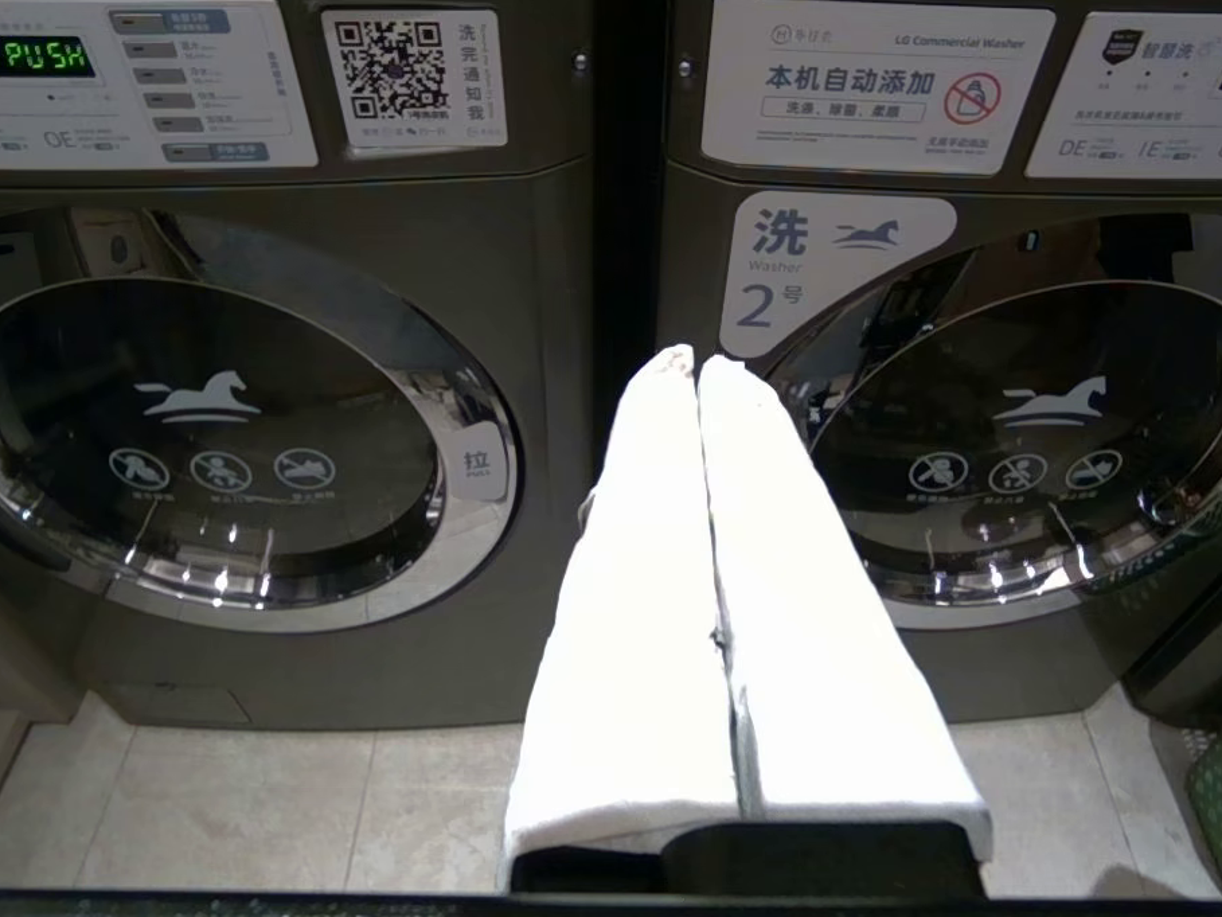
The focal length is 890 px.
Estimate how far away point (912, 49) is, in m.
0.509
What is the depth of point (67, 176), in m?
0.554
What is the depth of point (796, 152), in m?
0.563
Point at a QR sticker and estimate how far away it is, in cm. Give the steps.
Pixel: (414, 58)
Edge pixels: (335, 79), (500, 79)
Apparent span = 500 - 335 = 165 px
Real span ≈ 9.7 cm
Distance from the camera = focal length × real span / apparent span = 890 × 9.7 / 165 = 52.3 cm
